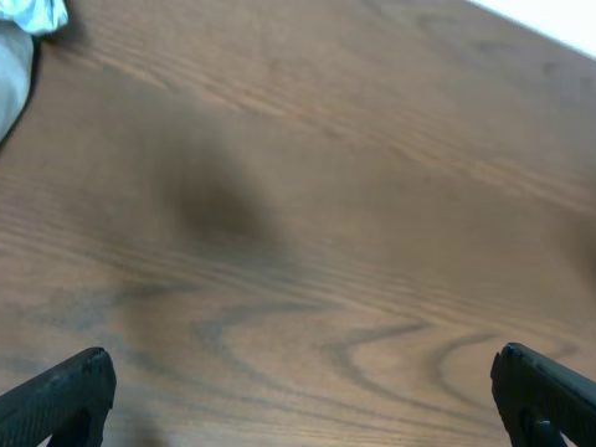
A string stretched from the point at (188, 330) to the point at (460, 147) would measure 380 millimeters.
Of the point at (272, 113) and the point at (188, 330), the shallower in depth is the point at (188, 330).
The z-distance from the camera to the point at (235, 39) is 433 millimeters.
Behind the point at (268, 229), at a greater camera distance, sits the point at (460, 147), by 128 millimeters.
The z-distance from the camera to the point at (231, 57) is 421 millimeters.
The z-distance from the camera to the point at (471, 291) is 416 millimeters.
